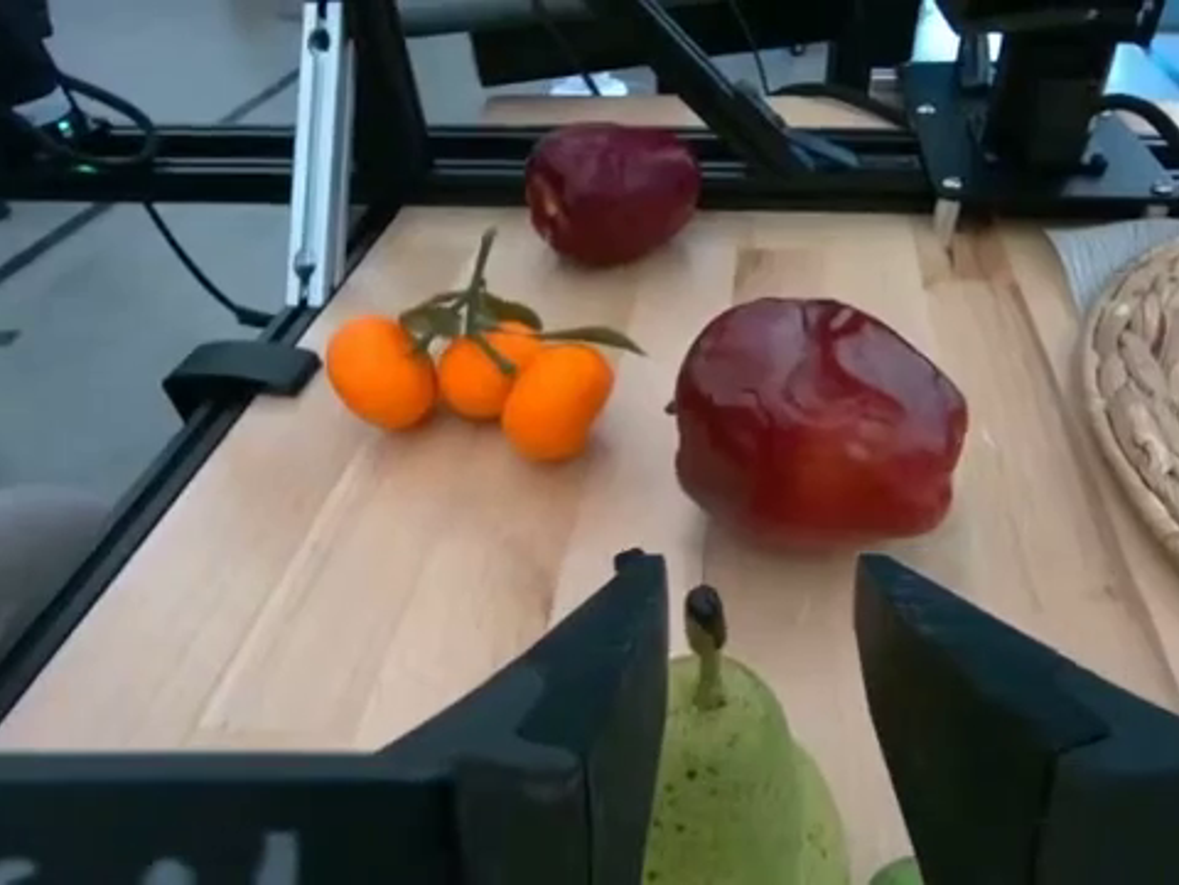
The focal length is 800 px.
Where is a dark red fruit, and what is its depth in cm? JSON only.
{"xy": [612, 173], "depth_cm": 37.1}
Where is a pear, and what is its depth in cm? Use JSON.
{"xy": [743, 827], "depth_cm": 12.0}
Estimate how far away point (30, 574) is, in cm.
27.8
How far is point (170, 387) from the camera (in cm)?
33.6
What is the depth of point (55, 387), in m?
1.748
